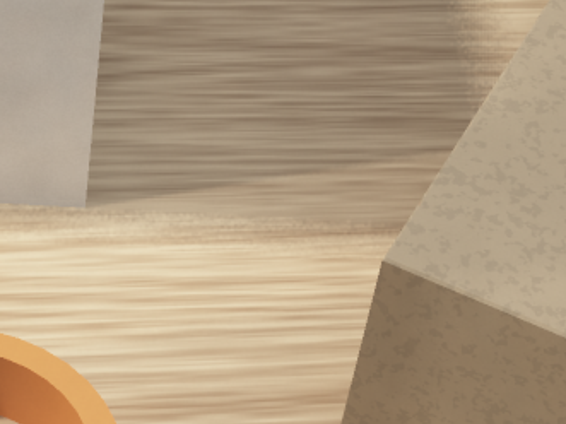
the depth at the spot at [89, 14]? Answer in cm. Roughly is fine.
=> 52 centimetres.
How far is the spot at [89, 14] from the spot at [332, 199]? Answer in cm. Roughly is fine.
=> 11 centimetres.
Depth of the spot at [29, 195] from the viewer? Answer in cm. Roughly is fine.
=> 57 centimetres.
